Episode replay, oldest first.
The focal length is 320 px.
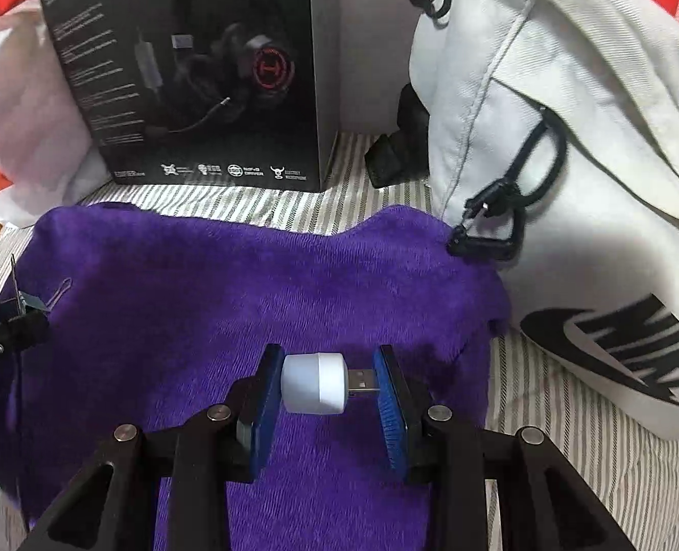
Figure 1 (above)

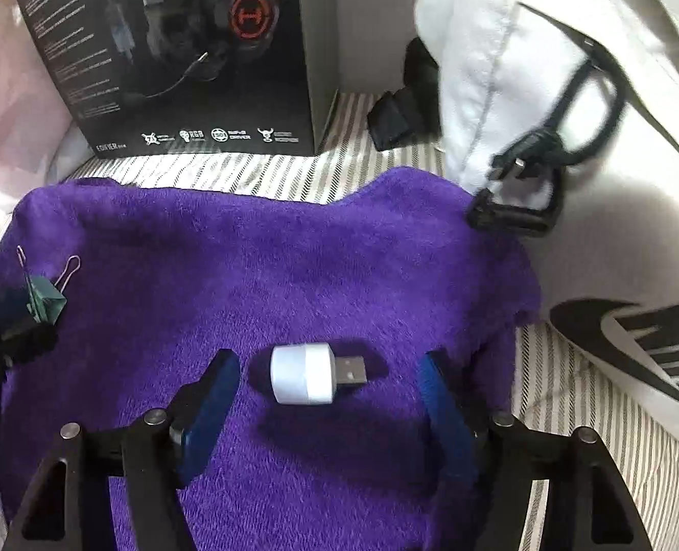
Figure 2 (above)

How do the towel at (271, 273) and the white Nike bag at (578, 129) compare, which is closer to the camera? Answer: The white Nike bag.
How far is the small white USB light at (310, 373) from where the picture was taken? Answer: About 10.5 cm.
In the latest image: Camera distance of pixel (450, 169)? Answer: About 12.1 cm.
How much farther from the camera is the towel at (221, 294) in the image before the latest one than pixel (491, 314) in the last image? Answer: 7.1 cm.
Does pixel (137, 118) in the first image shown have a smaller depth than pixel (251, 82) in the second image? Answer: No.
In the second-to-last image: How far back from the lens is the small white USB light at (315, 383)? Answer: About 10.3 cm.
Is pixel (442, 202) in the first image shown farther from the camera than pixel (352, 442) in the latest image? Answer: Yes.
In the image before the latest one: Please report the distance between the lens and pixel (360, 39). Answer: About 20.1 cm.
